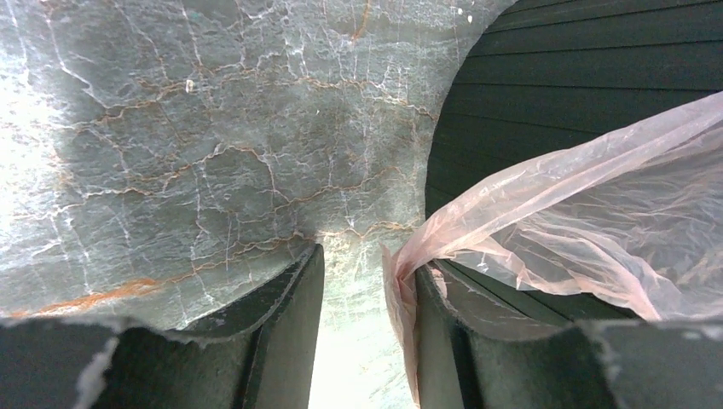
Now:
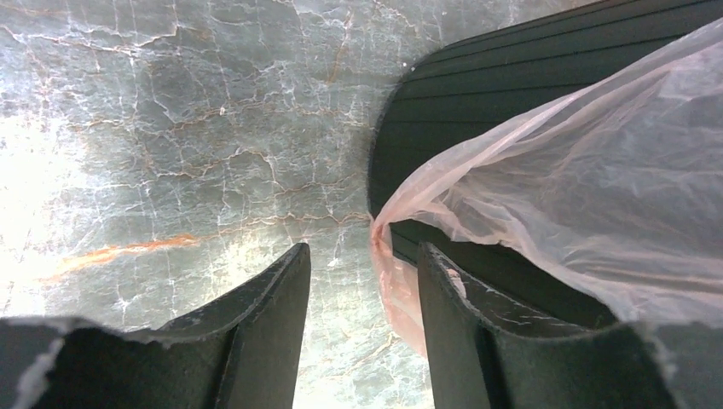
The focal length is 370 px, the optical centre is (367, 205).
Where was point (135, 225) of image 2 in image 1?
[54, 276]
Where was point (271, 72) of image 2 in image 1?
[268, 20]
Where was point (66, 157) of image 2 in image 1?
out of view
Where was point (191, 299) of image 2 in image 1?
hidden
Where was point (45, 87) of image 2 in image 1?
out of view
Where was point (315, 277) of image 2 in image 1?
[329, 307]
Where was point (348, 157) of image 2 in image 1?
[377, 148]
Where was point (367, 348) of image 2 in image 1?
[388, 376]
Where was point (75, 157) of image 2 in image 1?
out of view
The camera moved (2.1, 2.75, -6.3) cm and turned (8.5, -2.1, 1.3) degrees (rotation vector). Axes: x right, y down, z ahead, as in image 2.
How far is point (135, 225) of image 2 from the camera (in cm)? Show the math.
Match in image 1: (54, 276)
Lens distortion: small
With the camera's turn undone = (54, 276) rotated by (-8.5, 2.1, -1.3) degrees = (67, 339)
Shift in y = 339 - 225 = 114 px
Pixels from centre = 339 - 205 = 134 px
Depth = (focal length · move down - pixels from centre · move ahead) / shift = (370 · 2.75 - 134 · (-6.3)) / 114 = (1017.5 - (-844.2)) / 114 = 1861.7 / 114 = 16.3 cm
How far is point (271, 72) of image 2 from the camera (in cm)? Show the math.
Match in image 1: (268, 20)
Lens distortion: small
With the camera's turn undone = (268, 20) rotated by (-8.5, 2.1, -1.3) degrees = (284, 88)
Shift in y = 88 - 72 = 16 px
Pixels from centre = 88 - 205 = -117 px
Depth = (focal length · move down - pixels from centre · move ahead) / shift = (370 · 2.75 - (-117) · (-6.3)) / 16 = (1017.5 - 737.1) / 16 = 280.4 / 16 = 17.5 cm
